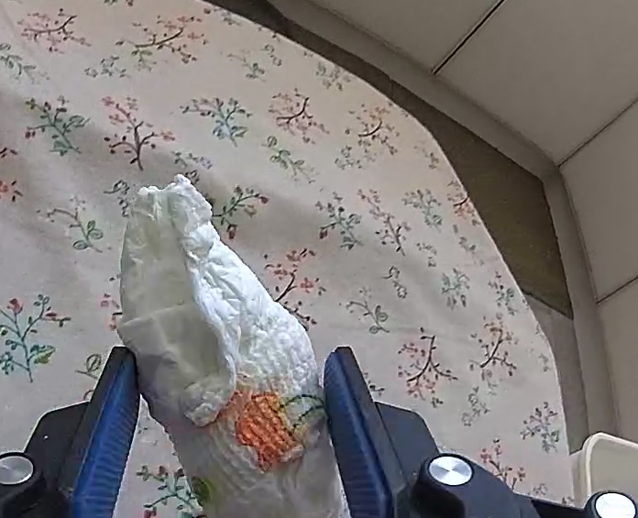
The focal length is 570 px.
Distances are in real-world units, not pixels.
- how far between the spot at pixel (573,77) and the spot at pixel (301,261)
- 96.3 centimetres
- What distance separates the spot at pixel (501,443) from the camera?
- 40.8 centimetres
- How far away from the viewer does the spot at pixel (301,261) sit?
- 38.1 centimetres
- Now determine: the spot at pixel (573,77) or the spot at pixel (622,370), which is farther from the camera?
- the spot at pixel (573,77)
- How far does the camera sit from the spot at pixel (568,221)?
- 121.5 centimetres
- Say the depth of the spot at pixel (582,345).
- 106.2 centimetres
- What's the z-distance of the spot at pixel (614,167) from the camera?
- 109.8 centimetres
